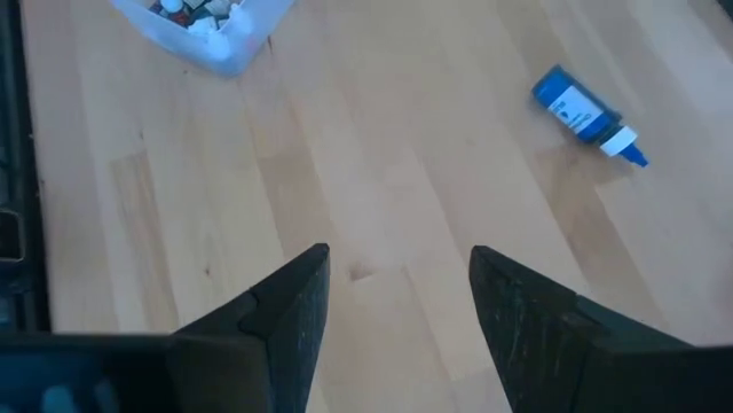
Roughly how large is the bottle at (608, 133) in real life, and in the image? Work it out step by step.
Physical size ≈ 12.0 cm
Edge pixels: (541, 80), (647, 164)
Size in pixels = sqrt((647 - 541)^2 + (164 - 80)^2) = 135 px
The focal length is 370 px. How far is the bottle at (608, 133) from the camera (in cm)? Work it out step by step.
Distance = focal length * physical size / size in pixels = 370 * 12.0 / 135 = 32.9 cm
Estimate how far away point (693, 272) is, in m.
0.317
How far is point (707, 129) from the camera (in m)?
0.359
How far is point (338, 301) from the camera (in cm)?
30.3
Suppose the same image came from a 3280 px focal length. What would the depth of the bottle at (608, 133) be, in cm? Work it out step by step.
Distance = focal length * physical size / size in pixels = 3280 * 12.0 / 135 = 291.6 cm
